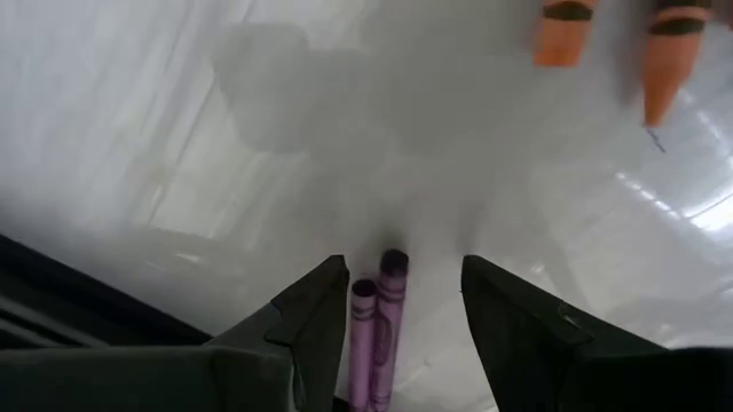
To push the purple crayon at (393,264) closer to the orange wax crayon at (665,63), which way in the camera image should the gripper shove it, right or left?
1) right 2) left
Answer: 1) right
Suppose the orange wax crayon at (665,63) and the purple crayon at (393,264) were aligned directly in front of the lens, one behind the other. Which would hide the other, the orange wax crayon at (665,63) or the purple crayon at (393,264)?
1) the purple crayon 2) the orange wax crayon
Answer: 2) the orange wax crayon
If a horizontal line sweeps down the photo from its top edge, which would it touch first, the orange wax crayon at (665,63) or the purple crayon at (393,264)?
1) the orange wax crayon 2) the purple crayon
Answer: 1) the orange wax crayon
Were both items moved onto the same ray from the camera without changing their distances, which would be the occluder, the purple crayon at (393,264) or the orange wax crayon at (665,63)?
1) the orange wax crayon 2) the purple crayon
Answer: 1) the orange wax crayon
For an observer opposite the camera and looking at it, does the orange wax crayon at (665,63) appear to the right of the purple crayon at (393,264)?
1) no 2) yes
Answer: 1) no
